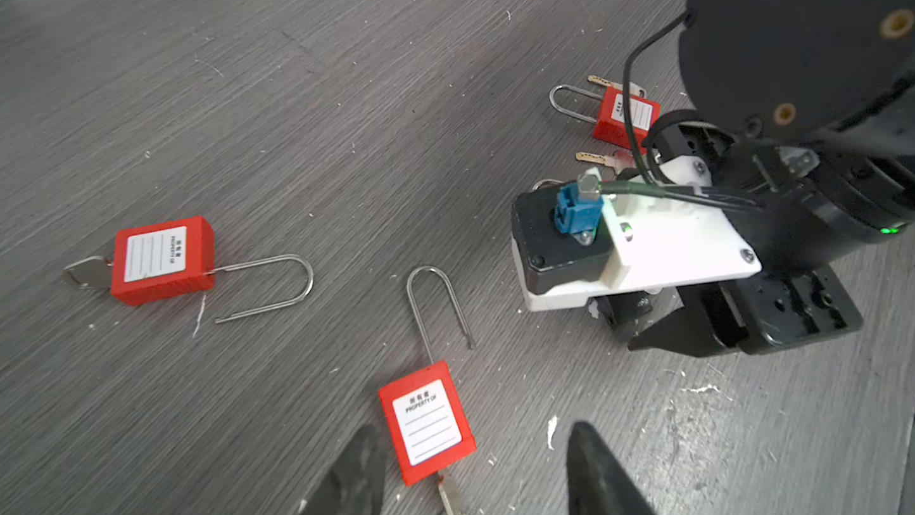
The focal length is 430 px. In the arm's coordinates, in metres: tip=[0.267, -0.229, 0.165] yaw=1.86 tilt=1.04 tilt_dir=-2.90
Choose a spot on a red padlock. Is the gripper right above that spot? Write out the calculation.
Red padlock: pixel (426, 422)
Where the gripper would land: (445, 479)
Gap right in the image ≈ -0.011 m
Gap up in the image ≈ 0.022 m
Image right, in the arm's axes = (cos(yaw), sin(yaw)) = (cos(1.86), sin(1.86)) = (-0.285, 0.958)
Image up, in the arm's axes = (-sin(yaw), cos(yaw)) = (-0.958, -0.285)
Move = gap right × image right + gap up × image up = -0.011 × (-0.285, 0.958) + 0.022 × (-0.958, -0.285) = (-0.018, -0.017) m
Goal = tip + move = (0.267, -0.229) + (-0.018, -0.017) = (0.249, -0.246) m
Distance to move = √((-0.018)² + (-0.017)²) = 0.025 m
Lined up (within 0.02 m)? 0.025 ≥ 0.02, so no
